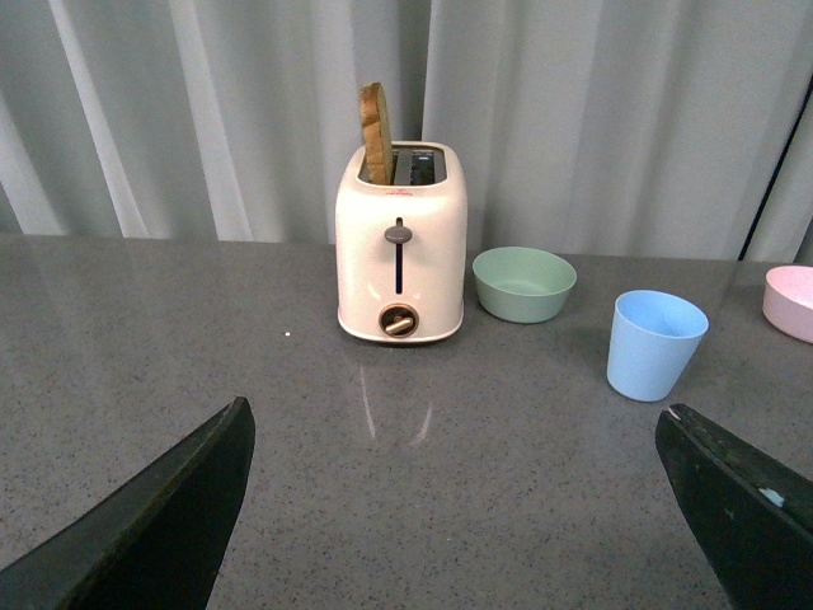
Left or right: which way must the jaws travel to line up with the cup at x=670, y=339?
right
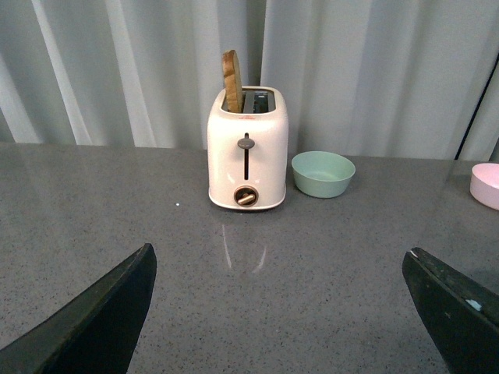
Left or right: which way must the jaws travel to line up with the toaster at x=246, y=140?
left
